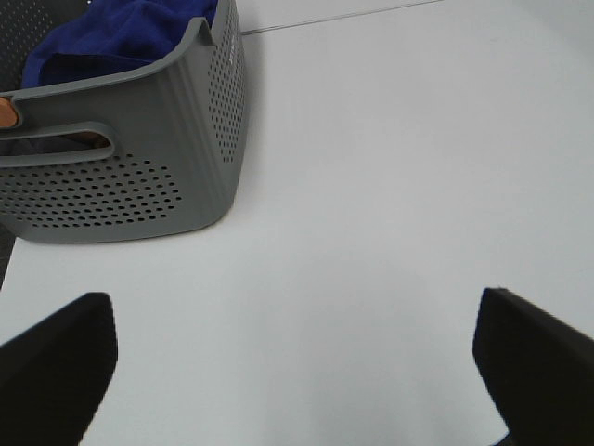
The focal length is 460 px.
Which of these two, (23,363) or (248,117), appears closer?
(23,363)

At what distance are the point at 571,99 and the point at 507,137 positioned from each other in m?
0.101

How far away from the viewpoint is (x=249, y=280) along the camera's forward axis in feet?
1.364

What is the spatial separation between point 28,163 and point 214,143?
0.145 metres

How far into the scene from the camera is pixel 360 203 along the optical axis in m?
0.460

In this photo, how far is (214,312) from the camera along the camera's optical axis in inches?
15.69

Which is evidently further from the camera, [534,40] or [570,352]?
[534,40]

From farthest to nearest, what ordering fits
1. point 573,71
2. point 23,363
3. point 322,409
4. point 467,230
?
point 573,71 > point 467,230 > point 322,409 > point 23,363

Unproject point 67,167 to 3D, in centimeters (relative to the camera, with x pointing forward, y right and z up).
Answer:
(36.5, -18.0, 2.8)

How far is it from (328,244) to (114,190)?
19.5 cm

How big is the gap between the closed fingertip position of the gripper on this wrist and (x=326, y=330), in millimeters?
268

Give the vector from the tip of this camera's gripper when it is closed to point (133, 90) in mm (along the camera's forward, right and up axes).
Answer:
(191, -110, 107)

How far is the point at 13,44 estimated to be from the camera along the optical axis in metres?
0.525

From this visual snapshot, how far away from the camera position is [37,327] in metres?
0.096

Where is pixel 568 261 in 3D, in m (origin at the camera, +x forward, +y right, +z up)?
(0.396, 0.234, -0.050)

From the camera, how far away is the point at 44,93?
0.301 meters

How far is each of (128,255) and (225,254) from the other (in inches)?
3.75

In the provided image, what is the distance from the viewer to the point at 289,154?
516mm

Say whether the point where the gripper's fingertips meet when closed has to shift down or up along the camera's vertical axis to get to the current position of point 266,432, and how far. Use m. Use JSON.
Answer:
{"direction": "down", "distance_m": 0.134}

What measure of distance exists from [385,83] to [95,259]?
39.5 centimetres

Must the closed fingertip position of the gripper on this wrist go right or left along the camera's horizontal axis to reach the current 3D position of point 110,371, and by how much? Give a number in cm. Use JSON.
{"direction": "left", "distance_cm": 4.7}

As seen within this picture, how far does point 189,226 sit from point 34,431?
0.366 m

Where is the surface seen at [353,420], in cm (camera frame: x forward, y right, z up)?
(33.2, 4.2, -15.6)

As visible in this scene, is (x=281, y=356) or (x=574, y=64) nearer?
(x=281, y=356)

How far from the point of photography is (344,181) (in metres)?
0.481

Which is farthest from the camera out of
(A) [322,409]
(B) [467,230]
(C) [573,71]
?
(C) [573,71]

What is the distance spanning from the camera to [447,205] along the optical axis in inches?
17.63
